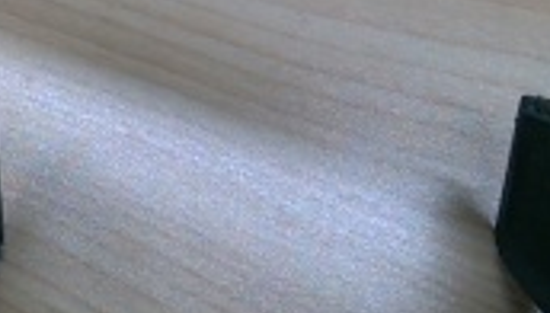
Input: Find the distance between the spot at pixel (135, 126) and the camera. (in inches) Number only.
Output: 4.4
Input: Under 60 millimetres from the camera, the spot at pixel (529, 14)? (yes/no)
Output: No.
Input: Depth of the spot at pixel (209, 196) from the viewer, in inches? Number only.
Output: 4.2
